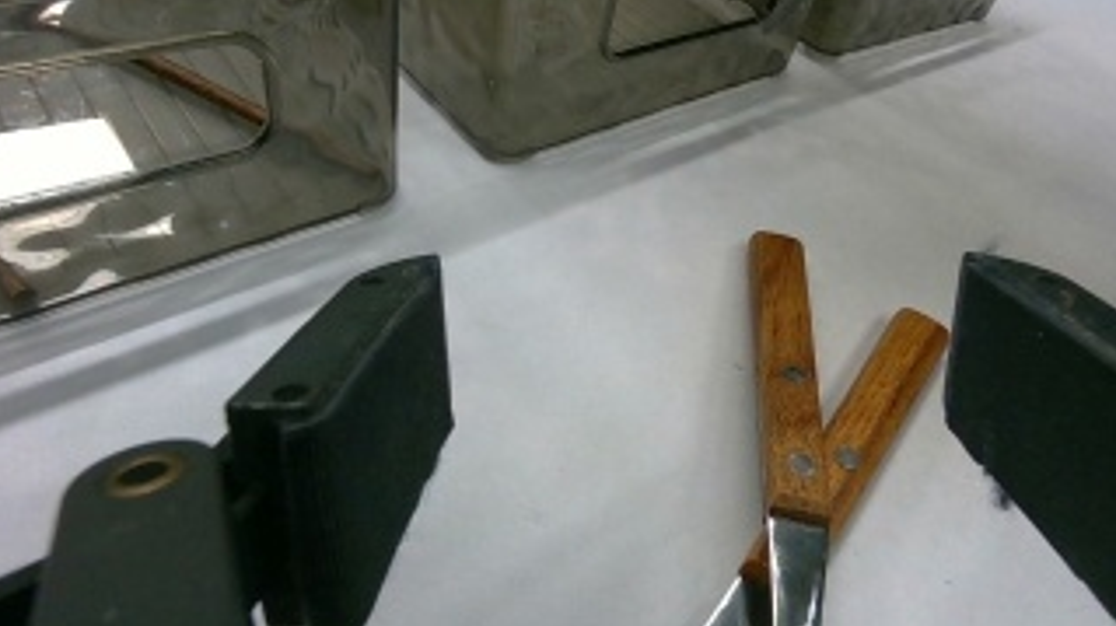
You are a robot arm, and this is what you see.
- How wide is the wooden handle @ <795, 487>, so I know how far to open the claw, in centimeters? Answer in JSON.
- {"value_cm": 1.3}
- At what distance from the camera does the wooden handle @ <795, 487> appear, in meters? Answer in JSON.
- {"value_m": 0.151}
